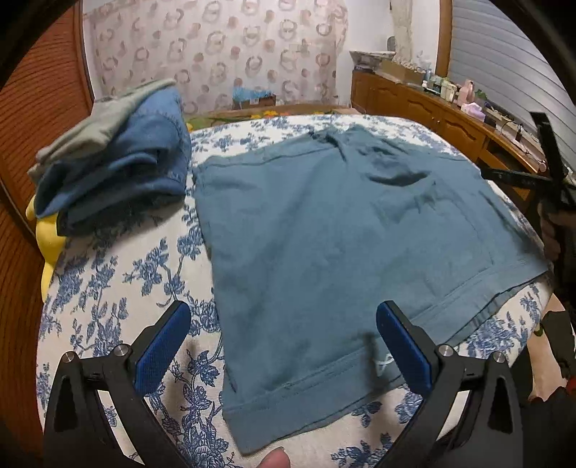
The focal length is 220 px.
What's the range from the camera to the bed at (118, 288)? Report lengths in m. 0.144 m
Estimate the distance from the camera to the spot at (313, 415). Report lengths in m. 0.090 m
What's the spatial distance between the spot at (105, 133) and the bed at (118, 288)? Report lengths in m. 0.129 m
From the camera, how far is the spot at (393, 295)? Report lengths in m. 0.137 m
